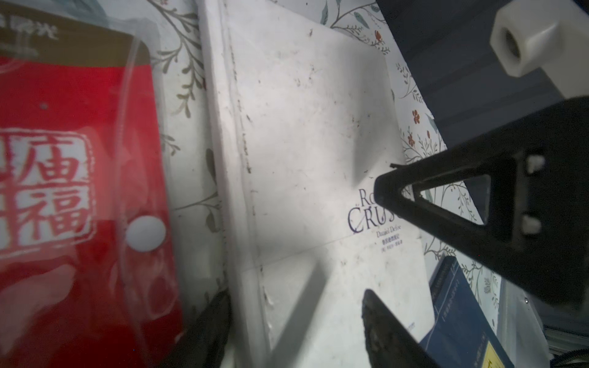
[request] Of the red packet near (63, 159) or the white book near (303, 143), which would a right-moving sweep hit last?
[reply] the white book
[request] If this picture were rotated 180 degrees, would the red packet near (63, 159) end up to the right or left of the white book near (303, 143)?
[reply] right
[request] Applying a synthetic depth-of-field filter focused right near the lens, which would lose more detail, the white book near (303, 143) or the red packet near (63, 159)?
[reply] the white book
